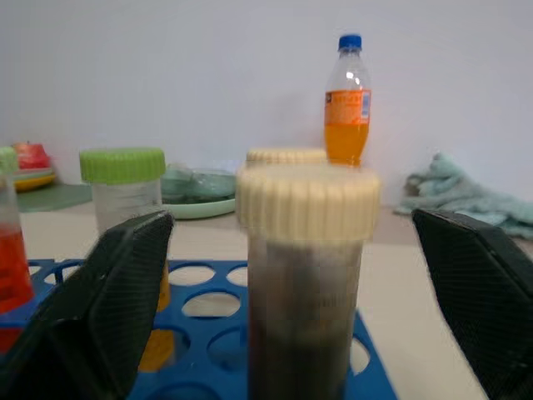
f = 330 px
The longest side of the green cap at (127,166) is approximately 3.2cm.
